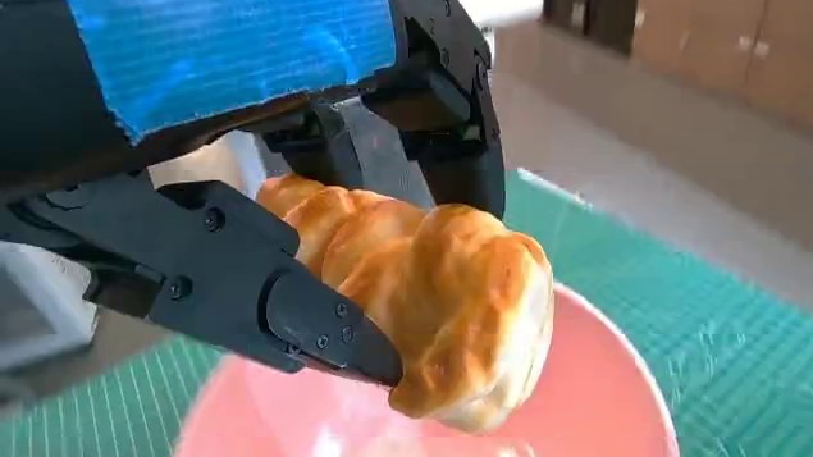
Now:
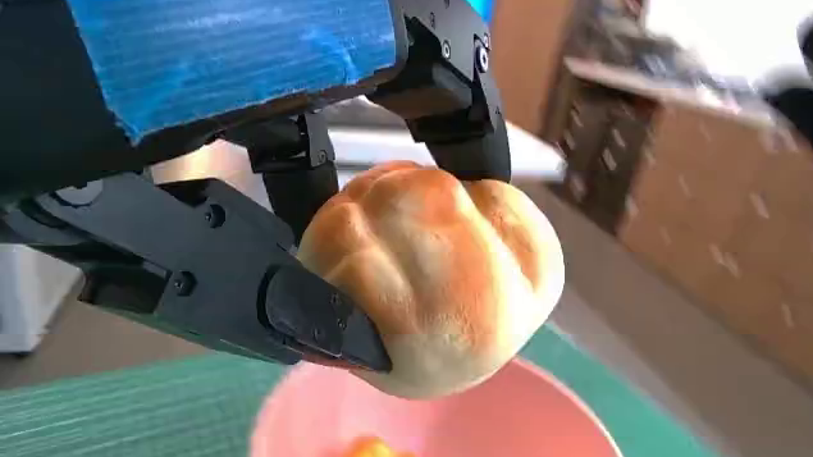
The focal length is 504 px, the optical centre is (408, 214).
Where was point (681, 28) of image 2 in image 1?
out of view
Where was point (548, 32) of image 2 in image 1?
out of view
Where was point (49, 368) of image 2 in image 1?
[110, 350]
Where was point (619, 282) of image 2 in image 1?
[641, 103]
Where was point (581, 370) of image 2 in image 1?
[596, 234]
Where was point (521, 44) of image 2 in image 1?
out of view
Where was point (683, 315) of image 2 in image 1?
[715, 118]
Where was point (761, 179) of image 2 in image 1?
out of view
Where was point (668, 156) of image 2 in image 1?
out of view
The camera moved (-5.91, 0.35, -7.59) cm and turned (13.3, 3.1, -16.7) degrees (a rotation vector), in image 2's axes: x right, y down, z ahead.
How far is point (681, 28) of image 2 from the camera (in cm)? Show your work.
Same point in image 1: out of view, so can't triangulate
Depth ≈ 257.6 cm
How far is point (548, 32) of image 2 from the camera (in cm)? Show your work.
Same point in image 1: out of view, so can't triangulate
Depth ≈ 309.9 cm
